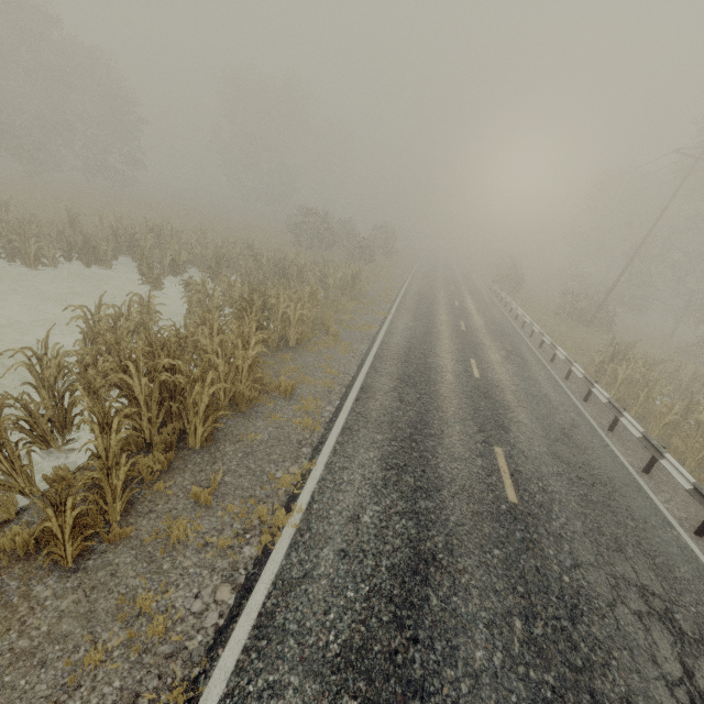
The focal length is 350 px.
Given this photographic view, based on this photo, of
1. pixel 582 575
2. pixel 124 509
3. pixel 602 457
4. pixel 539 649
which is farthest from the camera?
pixel 602 457

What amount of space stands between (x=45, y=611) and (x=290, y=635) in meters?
2.62

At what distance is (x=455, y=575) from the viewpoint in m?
4.92

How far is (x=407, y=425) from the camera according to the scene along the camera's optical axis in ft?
27.2

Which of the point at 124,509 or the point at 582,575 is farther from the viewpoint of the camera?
the point at 582,575

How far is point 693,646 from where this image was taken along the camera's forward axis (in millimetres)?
4793

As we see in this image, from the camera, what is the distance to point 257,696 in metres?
3.37

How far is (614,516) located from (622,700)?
3725 mm

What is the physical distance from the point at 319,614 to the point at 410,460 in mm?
3467

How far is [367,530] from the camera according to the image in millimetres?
5336

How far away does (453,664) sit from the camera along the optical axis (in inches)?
154

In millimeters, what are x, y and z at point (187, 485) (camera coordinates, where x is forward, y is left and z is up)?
(5621, 2626, -2134)

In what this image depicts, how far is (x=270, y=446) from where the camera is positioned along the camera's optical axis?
6906 mm

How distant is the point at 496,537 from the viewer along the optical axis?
571 centimetres

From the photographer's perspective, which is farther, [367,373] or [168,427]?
[367,373]

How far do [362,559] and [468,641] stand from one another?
1.53 meters

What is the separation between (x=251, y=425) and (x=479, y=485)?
471cm

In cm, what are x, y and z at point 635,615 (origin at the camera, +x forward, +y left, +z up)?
(499, -401, -373)

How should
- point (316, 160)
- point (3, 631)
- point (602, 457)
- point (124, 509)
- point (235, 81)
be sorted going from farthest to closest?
point (316, 160) > point (235, 81) > point (602, 457) > point (124, 509) > point (3, 631)

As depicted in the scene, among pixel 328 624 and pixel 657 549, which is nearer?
pixel 328 624

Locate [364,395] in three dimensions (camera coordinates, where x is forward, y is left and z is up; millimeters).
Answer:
(9258, -333, -1143)
